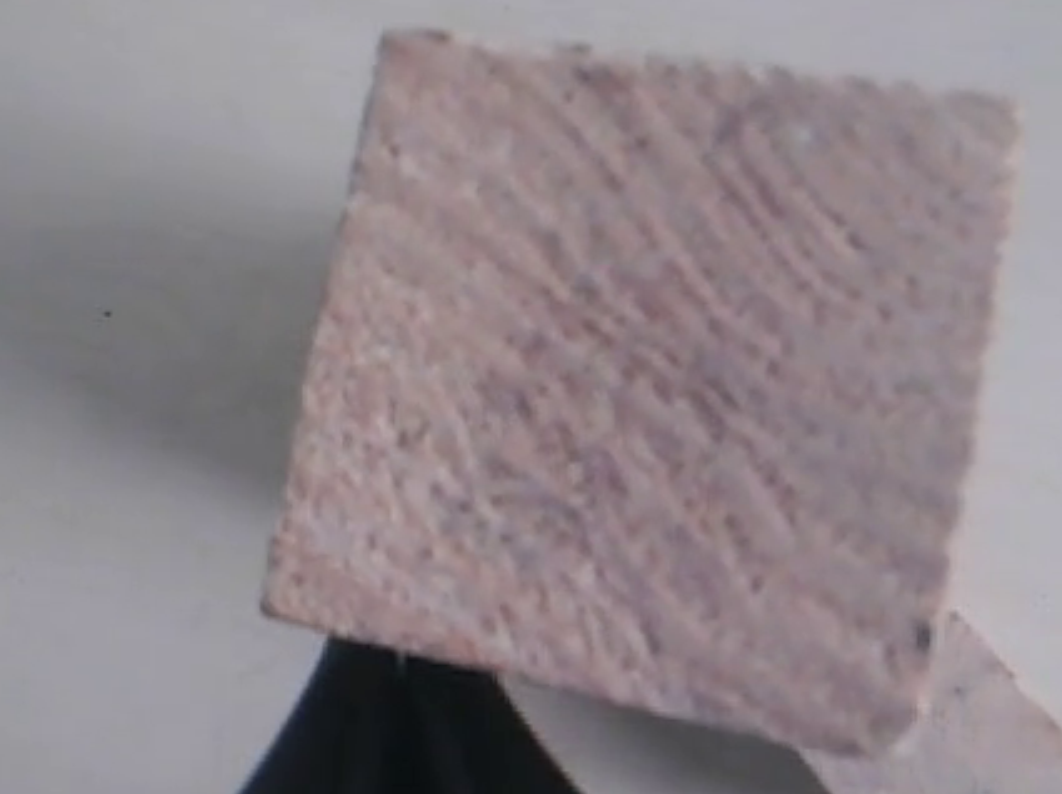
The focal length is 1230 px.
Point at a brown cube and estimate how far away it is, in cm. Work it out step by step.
Position in the image: (643, 393)
Edges: (325, 306), (969, 437)
Span in the image = sqrt((969 - 325)**2 + (437 - 306)**2) = 657 px
Actual span ~ 4.9 cm
Depth = focal length * actual span / span in the image = 1230 * 4.9 / 657 = 9.2 cm
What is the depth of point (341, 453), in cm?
9.9
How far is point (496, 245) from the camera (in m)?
0.10
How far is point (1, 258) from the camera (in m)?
0.32
